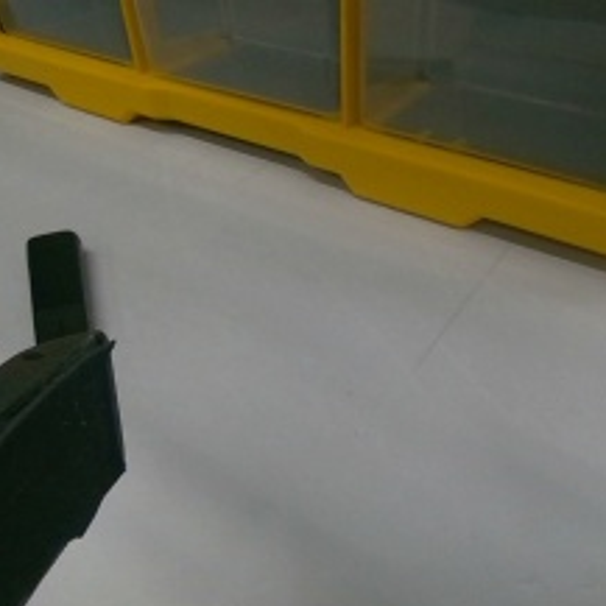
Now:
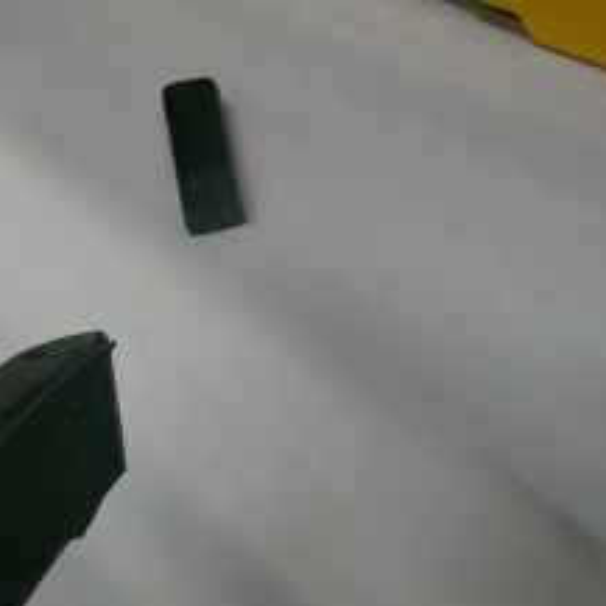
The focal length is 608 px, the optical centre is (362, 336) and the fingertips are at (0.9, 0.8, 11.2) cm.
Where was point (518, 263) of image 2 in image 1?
[332, 370]
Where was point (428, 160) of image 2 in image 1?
[262, 291]
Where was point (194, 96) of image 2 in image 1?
[55, 246]
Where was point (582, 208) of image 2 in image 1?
[387, 322]
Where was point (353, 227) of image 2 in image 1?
[194, 350]
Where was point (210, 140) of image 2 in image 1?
[66, 282]
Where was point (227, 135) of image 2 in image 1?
[85, 278]
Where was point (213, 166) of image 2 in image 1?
[67, 303]
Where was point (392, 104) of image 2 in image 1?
[234, 248]
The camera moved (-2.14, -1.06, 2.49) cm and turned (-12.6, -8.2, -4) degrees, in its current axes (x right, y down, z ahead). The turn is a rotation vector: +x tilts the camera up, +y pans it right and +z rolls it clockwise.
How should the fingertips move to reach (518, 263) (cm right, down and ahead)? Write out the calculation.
Match in image 1: (332, 370)
Lens distortion: small
Without the rotation = (332, 370) rotated by (12.6, 8.2, 4) degrees = (422, 236)
Shift in x = 422 - 518 = -96 px
Pixels from centre = 422 - 362 = 60 px
Depth = (focal length * move right - pixels from centre * move ahead) / shift = (608 * (-2.14) - 60 * 2.49) / (-96) = (-1301.12 - 149.4) / (-96) = -1450.52 / (-96) = 15.1 cm
Right of the camera = (x - centre x) * depth / focal length = (518 - 362) * 15.1 / 608 = 3.9 cm
Down from the camera = (y - centre y) * depth / focal length = (263 - 336) * 15.1 / 608 = -1.8 cm
Offset = (right, down, depth) - fingertips = (3.9, -1.8, 15.1) - (0.9, 0.8, 11.2) = (3.0, -2.6, 3.9) cm
Between the fingers? no
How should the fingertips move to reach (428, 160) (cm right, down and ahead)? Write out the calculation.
Match in image 1: (262, 291)
Lens distortion: small
Without the rotation = (262, 291) rotated by (12.6, 8.2, 4) degrees = (356, 149)
Shift in x = 356 - 428 = -72 px
Pixels from centre = 356 - 362 = -6 px
Depth = (focal length * move right - pixels from centre * move ahead) / shift = (608 * (-2.14) - (-6) * 2.49) / (-72) = (-1301.12 - (-14.94)) / (-72) = -1286.18 / (-72) = 17.9 cm
Right of the camera = (x - centre x) * depth / focal length = (428 - 362) * 17.9 / 608 = 1.9 cm
Down from the camera = (y - centre y) * depth / focal length = (160 - 336) * 17.9 / 608 = -5.2 cm
Offset = (right, down, depth) - fingertips = (1.9, -5.2, 17.9) - (0.9, 0.8, 11.2) = (1.0, -6.0, 6.7) cm
Between the fingers? no
